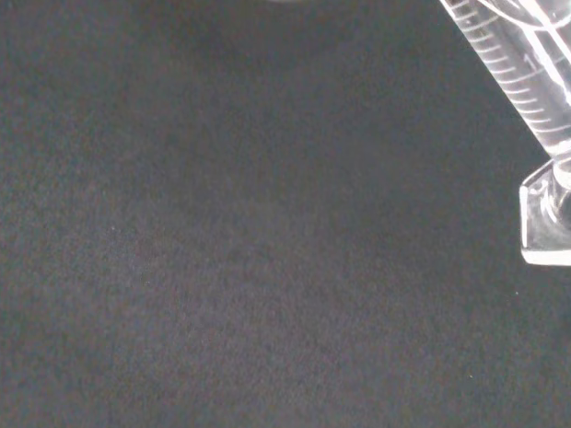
Q1. Estimate the camera's range to the point at (367, 395). Use a full sentence.
A1. From the look of it, the point at (367, 395) is 259 millimetres from the camera.

Q2. please estimate depth for the point at (478, 383)
Tell me briefly.
A2. The point at (478, 383) sits 259 millimetres from the camera.

Q3. What's the length of the vector from the point at (367, 395) to the point at (78, 291)? Use a full sentence.
A3. Between the point at (367, 395) and the point at (78, 291), the distance is 139 millimetres.

Q4. Depth estimate for the point at (521, 378), please. Use a full sentence.
A4. The point at (521, 378) lies at roughly 259 millimetres from the camera.

Q5. What's the depth to the point at (492, 237)? Use a full sentence.
A5. Along the camera's viewing axis, the point at (492, 237) is 253 millimetres out.

Q6. Guess how far the point at (10, 192) is from the lens. Use a full sentence.
A6. Seen from the camera, the point at (10, 192) lies at a depth of 250 millimetres.

Q7. What's the depth of the point at (6, 6) in this frame? Tell me briefly.
A7. The point at (6, 6) is at a depth of 244 millimetres.

Q8. Could you estimate how far the point at (78, 291) is from the camera? Use a full sentence.
A8. Looking through the camera, the point at (78, 291) is about 254 millimetres away.

